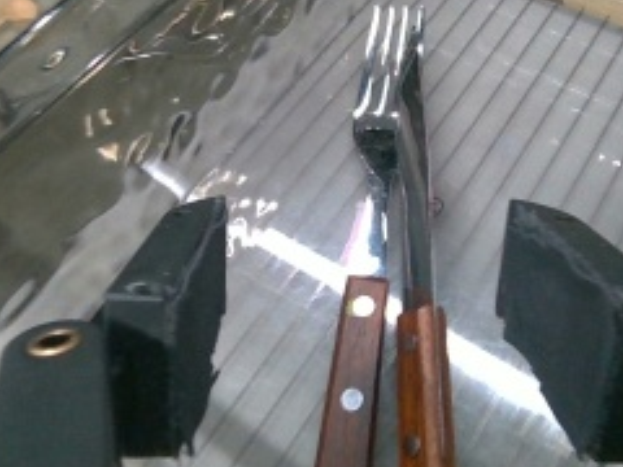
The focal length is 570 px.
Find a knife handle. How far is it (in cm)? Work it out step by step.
Pixel: (343, 447)
Opposite edges: (329, 390), (378, 396)
Apparent span = √((378 − 329)² + (396 − 390)²) = 49 px
True span ≈ 1.3 cm
Depth = focal length × true span / apparent span = 570 × 1.3 / 49 = 15.1 cm
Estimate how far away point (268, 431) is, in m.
0.162
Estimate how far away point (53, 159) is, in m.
0.150
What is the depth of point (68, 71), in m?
0.149
